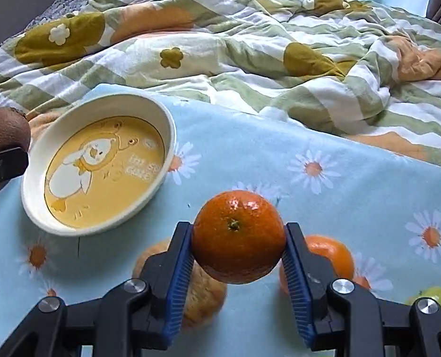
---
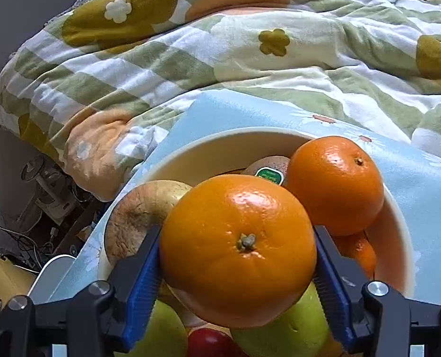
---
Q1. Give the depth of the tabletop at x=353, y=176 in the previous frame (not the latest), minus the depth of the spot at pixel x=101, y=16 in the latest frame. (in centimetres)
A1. -35.9 centimetres.

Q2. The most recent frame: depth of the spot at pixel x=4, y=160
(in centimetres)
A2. 95.3 centimetres.

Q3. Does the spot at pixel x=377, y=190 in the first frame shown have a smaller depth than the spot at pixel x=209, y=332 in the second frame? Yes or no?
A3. No.

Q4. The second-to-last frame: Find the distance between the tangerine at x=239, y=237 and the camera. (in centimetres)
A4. 10.0 centimetres.

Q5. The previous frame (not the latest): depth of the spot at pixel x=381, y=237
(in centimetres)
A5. 24.0 centimetres.

